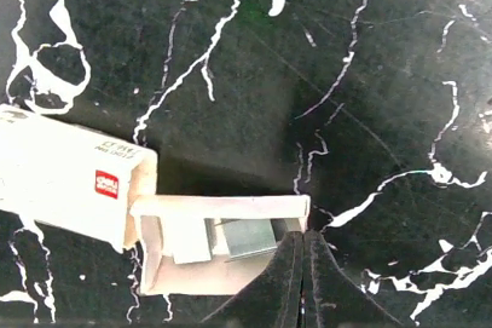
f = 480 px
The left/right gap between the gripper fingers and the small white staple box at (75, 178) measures 2.7 in to the left.
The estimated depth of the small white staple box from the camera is 5.6 in.
